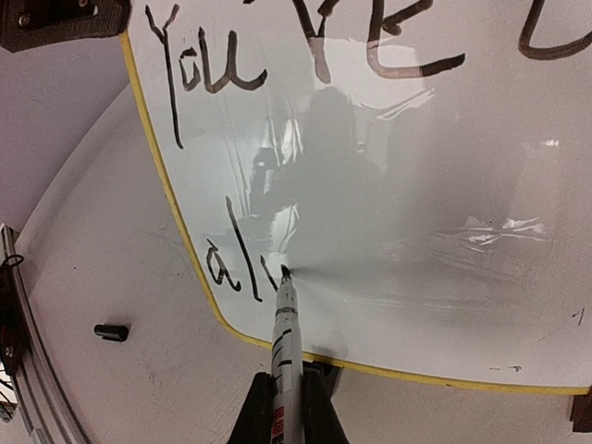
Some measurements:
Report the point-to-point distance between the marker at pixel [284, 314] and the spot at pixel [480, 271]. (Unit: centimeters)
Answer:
7.4 centimeters
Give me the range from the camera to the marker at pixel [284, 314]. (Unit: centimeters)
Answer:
11.0 centimeters
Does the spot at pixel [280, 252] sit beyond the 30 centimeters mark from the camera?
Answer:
no
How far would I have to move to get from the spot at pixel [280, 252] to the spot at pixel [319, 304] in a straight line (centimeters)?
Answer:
3.1 centimeters
